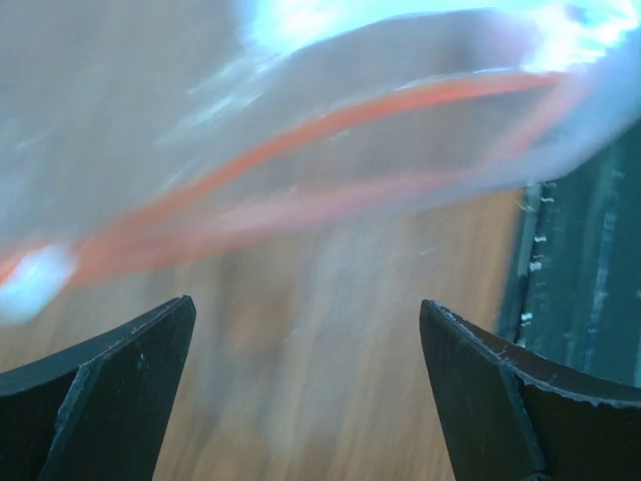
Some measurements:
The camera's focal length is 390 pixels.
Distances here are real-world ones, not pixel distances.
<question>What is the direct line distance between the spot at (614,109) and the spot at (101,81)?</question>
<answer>41.7 cm</answer>
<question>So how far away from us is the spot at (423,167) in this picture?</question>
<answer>30.7 cm</answer>
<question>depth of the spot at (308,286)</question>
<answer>28.1 cm</answer>
